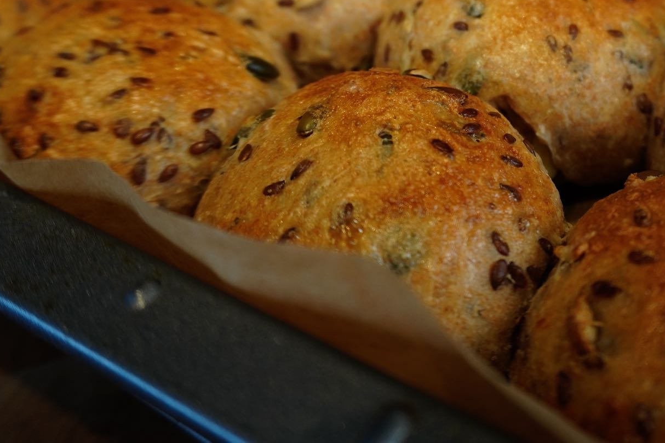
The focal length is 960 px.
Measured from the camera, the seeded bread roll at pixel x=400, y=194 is 0.219 meters away.
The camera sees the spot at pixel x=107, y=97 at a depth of 0.250 meters.
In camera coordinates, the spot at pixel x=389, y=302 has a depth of 0.188 meters.
